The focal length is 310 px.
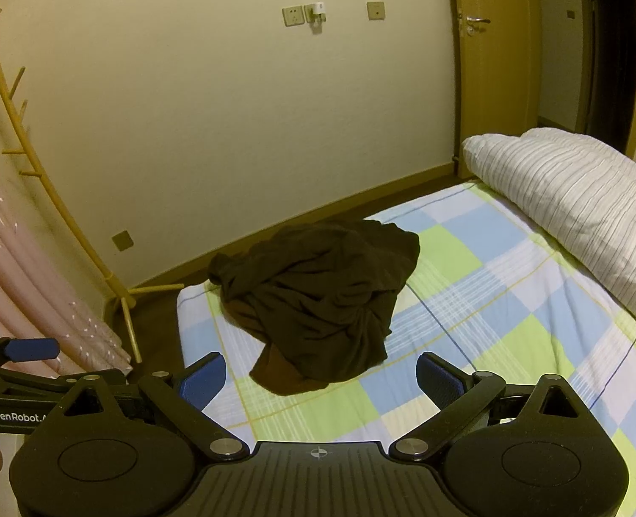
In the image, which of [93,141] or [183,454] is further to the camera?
[93,141]

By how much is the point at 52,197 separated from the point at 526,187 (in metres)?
1.318

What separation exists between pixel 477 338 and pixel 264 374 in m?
0.332

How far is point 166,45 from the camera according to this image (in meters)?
0.861

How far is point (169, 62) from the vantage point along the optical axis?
2.975ft

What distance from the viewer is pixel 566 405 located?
6.1 cm

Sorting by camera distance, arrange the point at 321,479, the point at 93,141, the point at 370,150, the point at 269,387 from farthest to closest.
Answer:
the point at 370,150
the point at 93,141
the point at 269,387
the point at 321,479

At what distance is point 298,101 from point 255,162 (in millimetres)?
314

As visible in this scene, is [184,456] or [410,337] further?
[410,337]

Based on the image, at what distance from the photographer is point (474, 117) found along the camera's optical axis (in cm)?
132.7

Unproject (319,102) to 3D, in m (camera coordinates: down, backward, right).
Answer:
(-0.639, -1.212, 0.006)

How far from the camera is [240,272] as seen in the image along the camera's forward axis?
1.712ft

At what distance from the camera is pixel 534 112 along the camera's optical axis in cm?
136.9

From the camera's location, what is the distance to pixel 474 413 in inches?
2.72

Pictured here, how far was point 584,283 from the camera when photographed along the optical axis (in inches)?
17.43

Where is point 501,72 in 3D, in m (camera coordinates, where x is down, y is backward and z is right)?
(-0.935, -1.198, 0.895)

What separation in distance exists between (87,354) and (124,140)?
79.1 cm

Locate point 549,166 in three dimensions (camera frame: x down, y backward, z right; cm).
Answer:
(-19.9, -51.4, 47.4)

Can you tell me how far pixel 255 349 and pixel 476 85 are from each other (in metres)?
1.474

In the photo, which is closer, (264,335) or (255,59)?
(264,335)

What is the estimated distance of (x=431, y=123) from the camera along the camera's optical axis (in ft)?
4.637

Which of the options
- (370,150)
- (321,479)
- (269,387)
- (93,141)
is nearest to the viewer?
(321,479)

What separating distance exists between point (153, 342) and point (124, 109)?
97.5 centimetres
